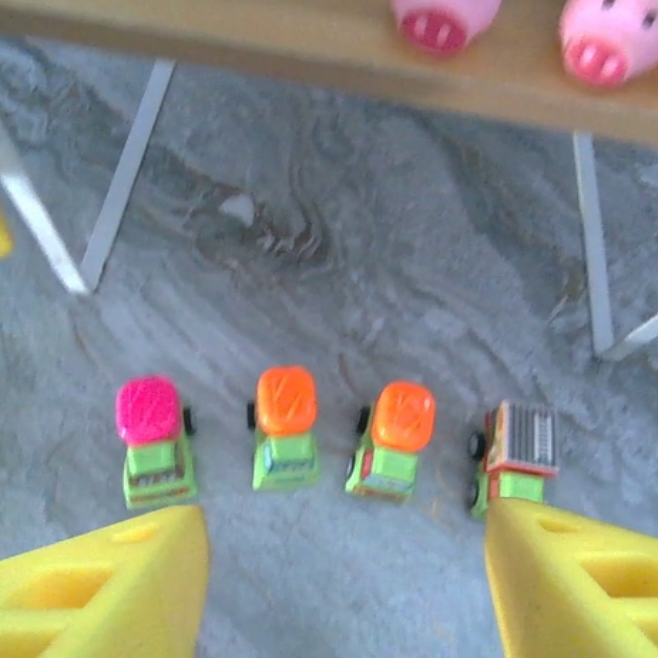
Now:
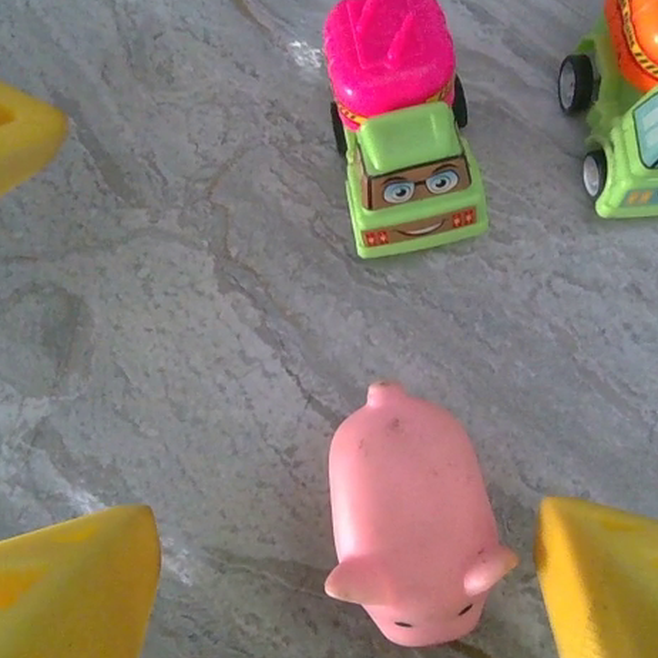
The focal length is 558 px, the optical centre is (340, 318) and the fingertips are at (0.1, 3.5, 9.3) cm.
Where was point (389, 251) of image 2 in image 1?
[143, 505]
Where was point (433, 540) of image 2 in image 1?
out of view
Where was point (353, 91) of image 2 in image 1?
[126, 431]
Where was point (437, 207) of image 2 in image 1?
[166, 486]
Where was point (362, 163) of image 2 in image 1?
[128, 467]
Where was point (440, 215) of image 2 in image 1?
[168, 490]
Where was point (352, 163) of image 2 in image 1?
[127, 458]
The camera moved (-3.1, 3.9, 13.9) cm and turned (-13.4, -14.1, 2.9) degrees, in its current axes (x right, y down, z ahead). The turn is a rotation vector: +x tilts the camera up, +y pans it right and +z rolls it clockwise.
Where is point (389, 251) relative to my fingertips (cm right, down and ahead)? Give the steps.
In image 1: (143, 505)
Lens distortion: small
With the camera's turn undone = (143, 505) rotated by (13.4, 14.1, -2.9) degrees = (299, 367)
Shift in y = 367 - 251 = 116 px
Pixels from centre = 367 - 318 = 49 px
Depth = (focal length * move down - pixels from centre * move ahead) / shift = (558 * 3.9 - 49 * 13.9) / 116 = (2176.2 - 681.1) / 116 = 1495.1 / 116 = 12.9 cm
Right of the camera = (x - centre x) * depth / focal length = (389 - 340) * 12.9 / 558 = 1.1 cm
Down from the camera = (y - centre y) * depth / focal length = (251 - 318) * 12.9 / 558 = -1.5 cm
From the fingertips = (right, down, depth) - fingertips = (1.1, -1.5, 12.9) - (0.1, 3.5, 9.3) = (1.0, -5.0, 3.6) cm
Would the fingertips close on that exact spot? no
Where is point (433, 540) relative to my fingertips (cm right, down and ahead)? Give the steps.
In image 1: out of view, so can't triangulate
Depth by eye ≈ 9.6 cm
Right of the camera = (x - centre x) * depth / focal length = (433 - 340) * 9.6 / 558 = 1.6 cm
Down from the camera = (y - centre y) * depth / focal length = (540 - 318) * 9.6 / 558 = 3.8 cm
From the fingertips = (right, down, depth) - fingertips = (1.6, 3.8, 9.6) - (0.1, 3.5, 9.3) = (1.5, 0.3, 0.3) cm
Would the fingertips close on that exact spot? yes
